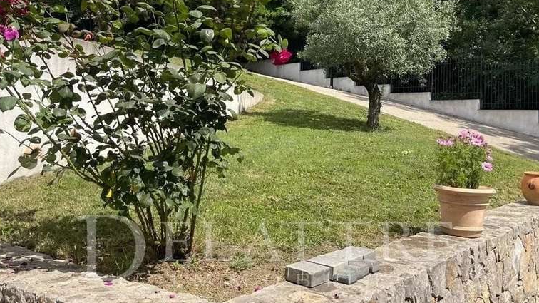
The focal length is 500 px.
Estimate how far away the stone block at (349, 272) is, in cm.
274.0
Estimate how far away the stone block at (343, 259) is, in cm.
293.2
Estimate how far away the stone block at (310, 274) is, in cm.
267.4
